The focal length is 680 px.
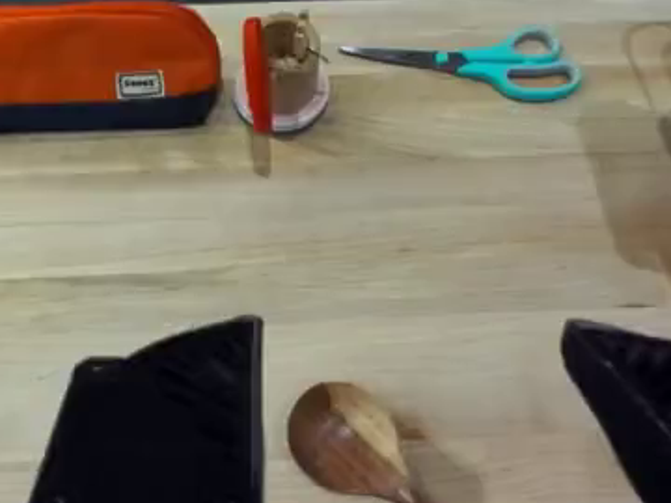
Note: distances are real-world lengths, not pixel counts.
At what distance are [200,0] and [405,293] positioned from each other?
1486 millimetres

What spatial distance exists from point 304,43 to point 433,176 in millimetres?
149

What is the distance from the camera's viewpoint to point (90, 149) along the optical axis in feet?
1.810

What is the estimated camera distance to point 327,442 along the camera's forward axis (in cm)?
46.3

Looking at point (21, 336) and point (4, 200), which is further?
point (4, 200)

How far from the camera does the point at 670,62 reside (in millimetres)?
650

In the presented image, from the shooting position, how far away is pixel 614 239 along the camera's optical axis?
1.854 feet

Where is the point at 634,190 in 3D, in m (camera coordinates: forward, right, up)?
(0.587, 0.242, 0.049)

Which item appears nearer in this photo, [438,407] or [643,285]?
[438,407]

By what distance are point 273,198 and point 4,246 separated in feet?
0.705

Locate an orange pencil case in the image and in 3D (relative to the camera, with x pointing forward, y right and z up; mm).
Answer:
[69,64], at (504, -202, 143)

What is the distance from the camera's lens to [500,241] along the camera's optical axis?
554mm

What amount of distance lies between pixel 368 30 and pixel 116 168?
10.31 inches

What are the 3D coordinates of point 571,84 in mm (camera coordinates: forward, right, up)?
(613, 200, 142)

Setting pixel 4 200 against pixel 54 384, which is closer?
pixel 54 384

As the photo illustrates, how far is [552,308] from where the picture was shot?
0.534 m

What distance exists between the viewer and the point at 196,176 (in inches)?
21.71

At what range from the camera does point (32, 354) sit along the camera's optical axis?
47.4 cm
